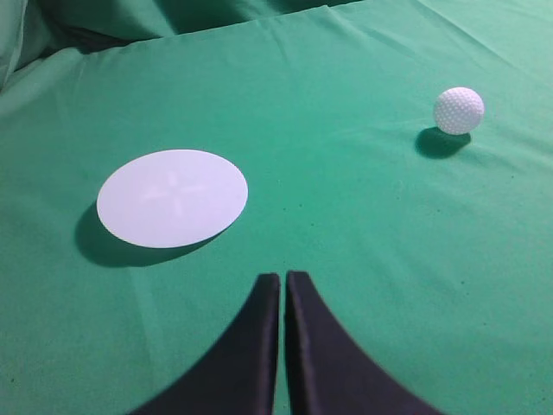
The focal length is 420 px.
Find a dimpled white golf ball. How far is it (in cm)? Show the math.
Location: (460, 107)
Edges: (459, 87), (459, 134)
Size in the image = 134 - 87 = 47 px
Actual size: about 3.8 cm
Depth = focal length * actual size / size in the image = 420 * 3.8 / 47 = 34.0 cm
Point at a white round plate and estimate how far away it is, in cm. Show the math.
Location: (171, 198)
Edges: (98, 209), (247, 187)
Size in the image = sqrt((247 - 98)^2 + (209 - 187)^2) = 151 px
Actual size: about 11.7 cm
Depth = focal length * actual size / size in the image = 420 * 11.7 / 151 = 32.5 cm
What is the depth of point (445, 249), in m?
0.279
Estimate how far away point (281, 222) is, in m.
0.316
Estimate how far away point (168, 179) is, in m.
0.359
